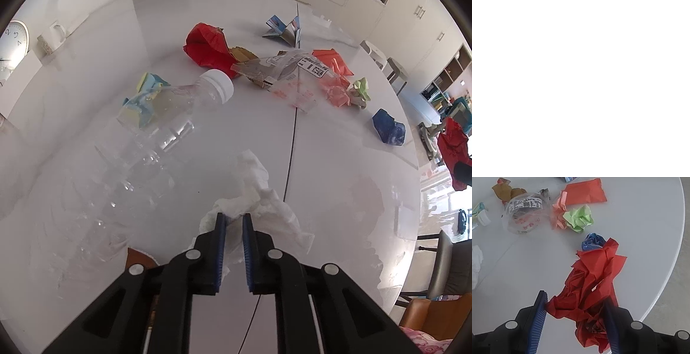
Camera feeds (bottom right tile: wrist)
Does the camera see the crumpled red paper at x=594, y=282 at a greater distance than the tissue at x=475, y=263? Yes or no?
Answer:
No.
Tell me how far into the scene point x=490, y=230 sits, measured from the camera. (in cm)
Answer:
28.9 centimetres.
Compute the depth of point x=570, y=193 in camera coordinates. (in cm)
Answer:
26.3 centimetres.
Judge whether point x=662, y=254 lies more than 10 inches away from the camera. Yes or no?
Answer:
No.
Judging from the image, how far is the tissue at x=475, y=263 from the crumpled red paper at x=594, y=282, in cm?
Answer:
25.2 centimetres.
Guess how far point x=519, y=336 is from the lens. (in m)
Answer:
0.073 metres.
